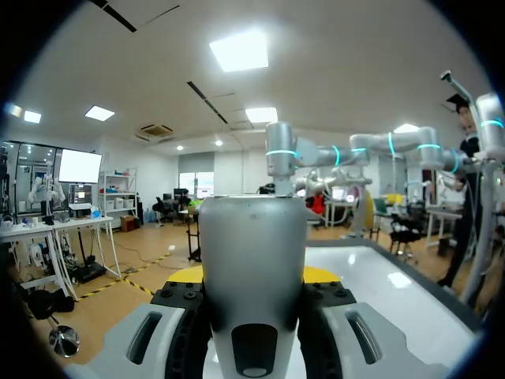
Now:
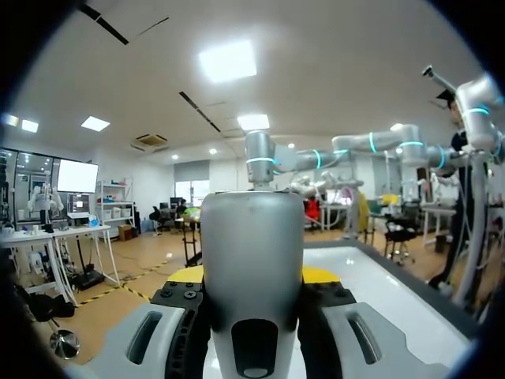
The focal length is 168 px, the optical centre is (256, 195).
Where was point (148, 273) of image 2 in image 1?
[150, 266]
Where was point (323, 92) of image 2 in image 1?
[334, 88]
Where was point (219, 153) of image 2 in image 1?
[225, 145]
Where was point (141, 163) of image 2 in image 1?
[146, 153]
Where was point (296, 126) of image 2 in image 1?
[304, 121]
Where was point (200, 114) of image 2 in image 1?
[208, 105]
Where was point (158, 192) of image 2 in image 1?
[161, 183]
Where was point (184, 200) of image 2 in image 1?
[187, 191]
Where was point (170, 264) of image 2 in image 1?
[172, 256]
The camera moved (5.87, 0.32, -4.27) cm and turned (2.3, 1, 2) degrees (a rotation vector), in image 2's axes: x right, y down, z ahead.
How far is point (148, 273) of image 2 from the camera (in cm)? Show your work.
In image 1: (150, 266)
Lens distortion: too large to triangulate
Depth by eye ≈ 179.0 cm
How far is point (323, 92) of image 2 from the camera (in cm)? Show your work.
In image 1: (334, 88)
Lens distortion: too large to triangulate
Depth by eye ≈ 215.2 cm
